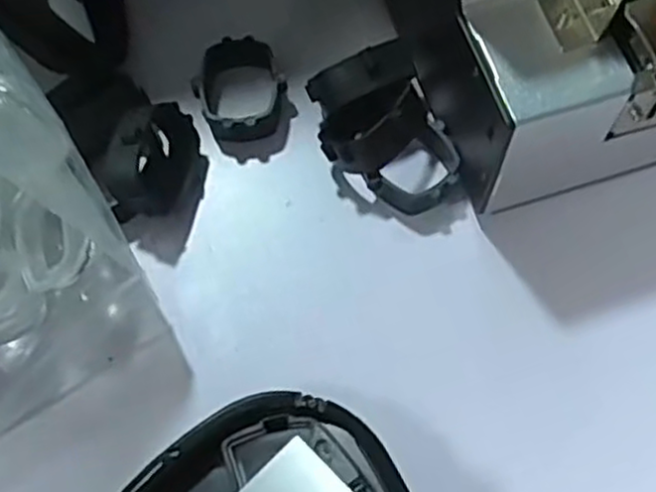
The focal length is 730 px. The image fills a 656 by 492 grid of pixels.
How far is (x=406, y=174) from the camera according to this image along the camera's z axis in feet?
1.11

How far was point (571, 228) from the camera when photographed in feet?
1.06

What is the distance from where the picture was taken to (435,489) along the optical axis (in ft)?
0.92

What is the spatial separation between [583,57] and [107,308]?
8.56 inches

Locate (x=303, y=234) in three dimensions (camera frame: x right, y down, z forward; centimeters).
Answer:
(-1.1, -0.5, 33.0)

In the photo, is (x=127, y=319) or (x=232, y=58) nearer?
(x=127, y=319)

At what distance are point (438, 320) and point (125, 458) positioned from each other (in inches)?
5.49

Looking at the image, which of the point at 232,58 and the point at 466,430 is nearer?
the point at 466,430

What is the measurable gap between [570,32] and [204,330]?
189mm

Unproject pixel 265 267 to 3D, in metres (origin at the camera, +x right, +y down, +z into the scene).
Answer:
(-0.028, 0.009, 0.324)

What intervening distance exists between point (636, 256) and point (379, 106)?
130mm

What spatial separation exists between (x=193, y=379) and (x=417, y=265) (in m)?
0.11

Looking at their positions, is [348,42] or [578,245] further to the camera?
[348,42]

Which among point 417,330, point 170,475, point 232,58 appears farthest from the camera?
point 232,58

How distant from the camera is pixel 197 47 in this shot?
0.36m

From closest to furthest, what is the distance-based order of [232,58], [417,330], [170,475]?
[170,475] < [417,330] < [232,58]

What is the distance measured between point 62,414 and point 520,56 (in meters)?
0.23

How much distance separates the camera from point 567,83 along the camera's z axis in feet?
0.86

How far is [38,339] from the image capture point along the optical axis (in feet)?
1.02

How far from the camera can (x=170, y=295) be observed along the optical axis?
0.32 meters

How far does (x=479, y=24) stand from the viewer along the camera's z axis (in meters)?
0.27

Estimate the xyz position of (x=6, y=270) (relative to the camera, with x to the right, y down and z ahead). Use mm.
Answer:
(-129, 10, 296)

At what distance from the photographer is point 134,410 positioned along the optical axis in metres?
0.30
